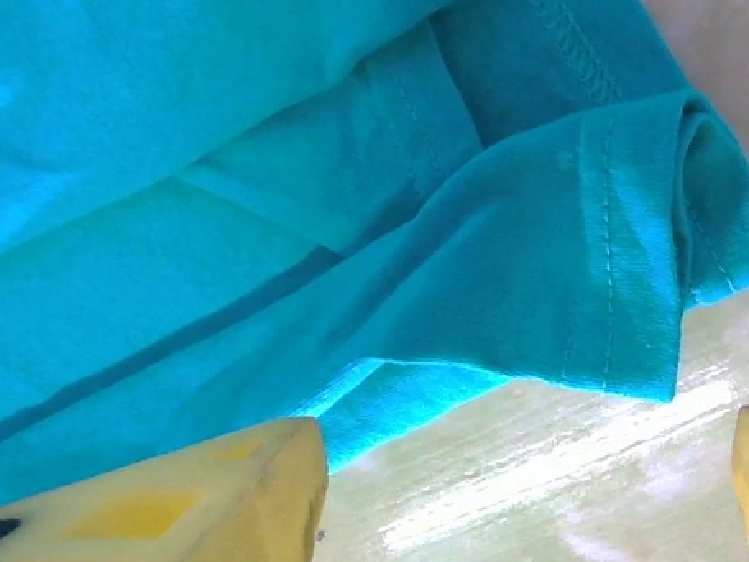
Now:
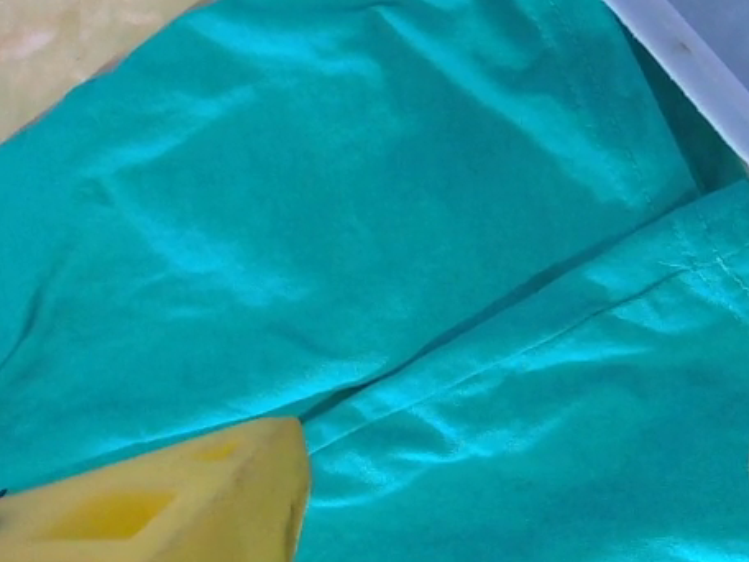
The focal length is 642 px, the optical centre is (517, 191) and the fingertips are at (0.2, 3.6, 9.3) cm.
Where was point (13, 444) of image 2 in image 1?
out of view
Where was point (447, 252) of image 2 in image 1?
[178, 12]
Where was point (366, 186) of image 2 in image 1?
out of view
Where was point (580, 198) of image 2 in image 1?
out of view
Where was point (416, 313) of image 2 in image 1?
[149, 98]
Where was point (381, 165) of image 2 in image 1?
out of view
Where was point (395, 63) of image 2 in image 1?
out of view
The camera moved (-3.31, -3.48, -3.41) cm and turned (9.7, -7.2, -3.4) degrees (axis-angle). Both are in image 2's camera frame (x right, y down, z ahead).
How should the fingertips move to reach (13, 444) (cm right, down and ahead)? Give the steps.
Match in image 1: out of view, so can't triangulate
Depth ~ 23.3 cm
Right of the camera ~ -18.5 cm
Down from the camera ~ 9.3 cm
From the fingertips = (right, down, depth) - fingertips = (-18.5, 9.3, 23.3) - (0.2, 3.6, 9.3) = (-18.7, 5.7, 14.0) cm
Would the fingertips close on that exact spot? no
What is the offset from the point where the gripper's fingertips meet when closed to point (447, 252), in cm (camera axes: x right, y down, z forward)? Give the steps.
Match in image 1: (178, 12)
Lens distortion: small
Corrected for the turn = (178, 12) rotated by (-9.7, 7.2, 3.4) degrees = (291, 116)
Parallax in x = 291 - 447 = -156 px
Pixels from centre = 291 - 517 = -226 px
Depth = (focal length * move right - pixels from centre * move ahead) / parallax = (642 * (-3.31) - (-226) * (-3.41)) / (-156) = (-2125.02 - 770.66) / (-156) = -2895.68 / (-156) = 18.6 cm
Right of the camera = (x - centre x) * depth / focal length = (447 - 517) * 18.6 / 642 = -2.0 cm
Down from the camera = (y - centre y) * depth / focal length = (252 - 191) * 18.6 / 642 = 1.8 cm
From the fingertips = (right, down, depth) - fingertips = (-2.0, 1.8, 18.6) - (0.2, 3.6, 9.3) = (-2.2, -1.8, 9.3) cm
Would the fingertips close on that exact spot? no
